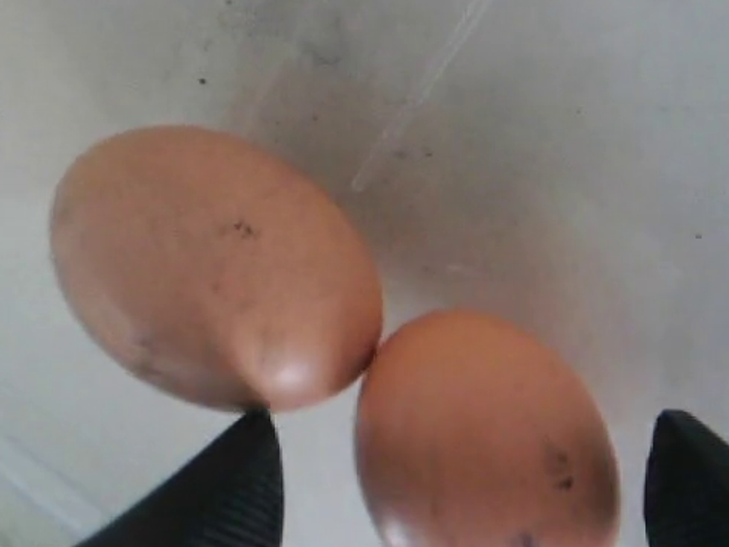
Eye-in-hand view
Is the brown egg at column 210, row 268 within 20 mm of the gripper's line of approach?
No.

